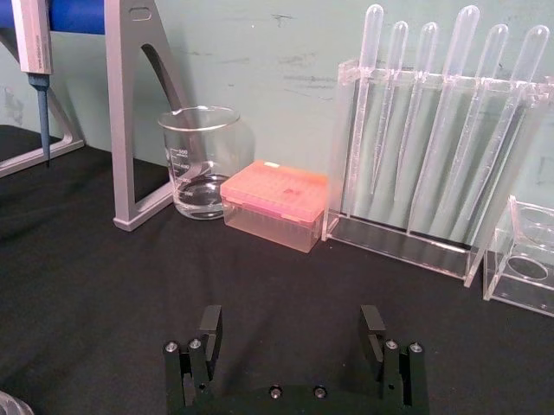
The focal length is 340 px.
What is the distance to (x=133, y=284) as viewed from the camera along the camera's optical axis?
323mm

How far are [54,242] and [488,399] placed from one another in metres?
0.43

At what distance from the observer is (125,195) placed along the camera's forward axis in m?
0.38

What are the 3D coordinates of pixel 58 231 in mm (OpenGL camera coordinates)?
(-253, -27, -395)

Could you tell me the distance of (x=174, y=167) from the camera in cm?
38.6

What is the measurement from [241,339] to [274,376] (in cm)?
4.2

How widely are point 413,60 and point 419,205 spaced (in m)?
0.15

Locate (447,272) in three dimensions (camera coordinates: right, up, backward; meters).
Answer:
(0.172, -0.065, -0.336)

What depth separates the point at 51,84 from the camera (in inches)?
23.01

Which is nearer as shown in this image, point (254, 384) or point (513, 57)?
point (254, 384)

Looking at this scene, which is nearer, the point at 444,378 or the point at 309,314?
the point at 444,378

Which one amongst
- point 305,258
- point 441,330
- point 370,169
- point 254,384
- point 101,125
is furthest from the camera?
point 101,125

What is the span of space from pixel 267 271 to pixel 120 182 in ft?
0.63

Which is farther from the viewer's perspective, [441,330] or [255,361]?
[441,330]

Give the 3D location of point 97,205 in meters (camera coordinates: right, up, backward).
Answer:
(-0.232, 0.003, -0.444)

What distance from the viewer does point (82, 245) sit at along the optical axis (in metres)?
0.37

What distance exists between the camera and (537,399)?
231 millimetres

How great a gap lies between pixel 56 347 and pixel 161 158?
1.098ft

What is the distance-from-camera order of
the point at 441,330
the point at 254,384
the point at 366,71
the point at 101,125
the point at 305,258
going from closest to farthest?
the point at 254,384 < the point at 441,330 < the point at 366,71 < the point at 305,258 < the point at 101,125

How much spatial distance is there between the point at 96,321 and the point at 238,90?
297 millimetres

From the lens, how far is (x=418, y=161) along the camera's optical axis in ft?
1.17

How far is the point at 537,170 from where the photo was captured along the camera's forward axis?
0.31 m

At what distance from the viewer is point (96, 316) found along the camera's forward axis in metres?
0.29
